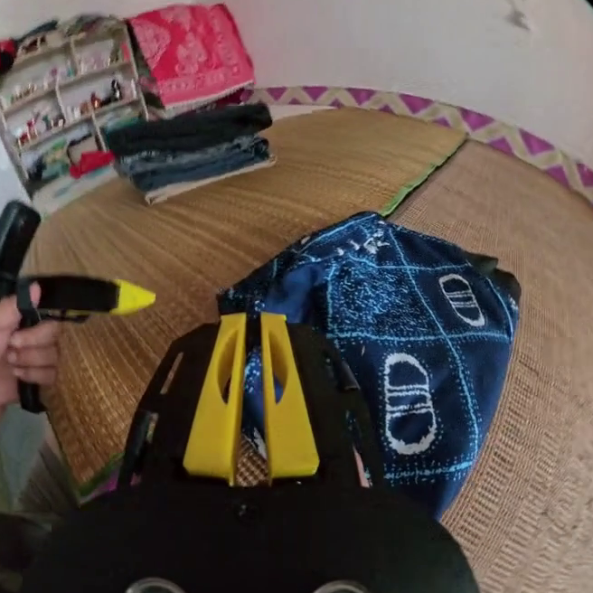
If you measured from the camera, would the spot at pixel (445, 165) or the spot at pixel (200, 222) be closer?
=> The spot at pixel (200, 222).
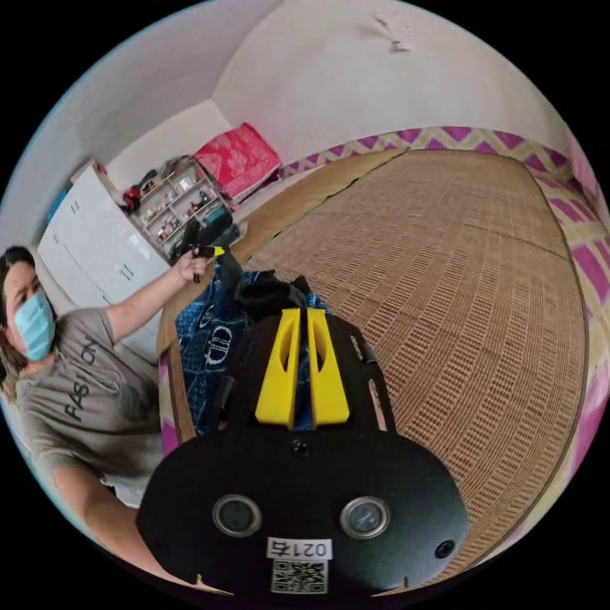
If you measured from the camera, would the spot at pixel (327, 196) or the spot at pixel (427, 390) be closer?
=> The spot at pixel (427, 390).
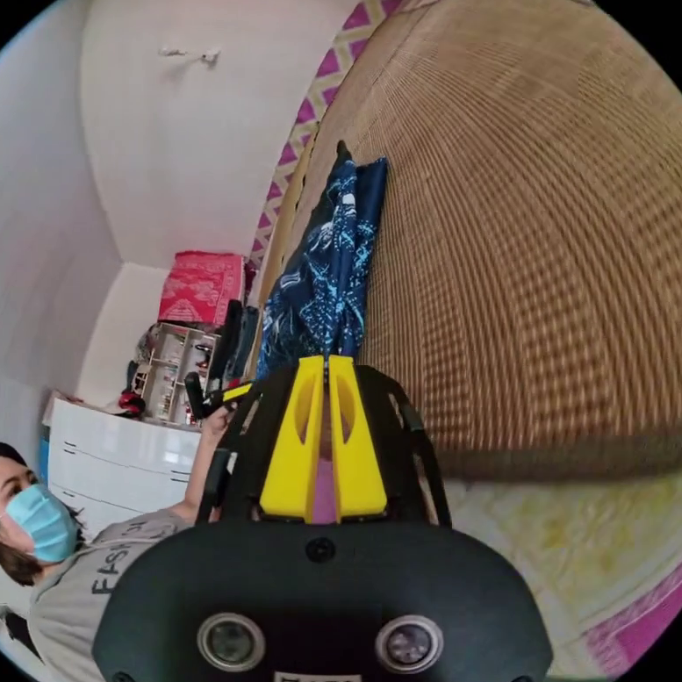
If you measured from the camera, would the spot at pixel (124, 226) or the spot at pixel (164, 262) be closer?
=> The spot at pixel (124, 226).
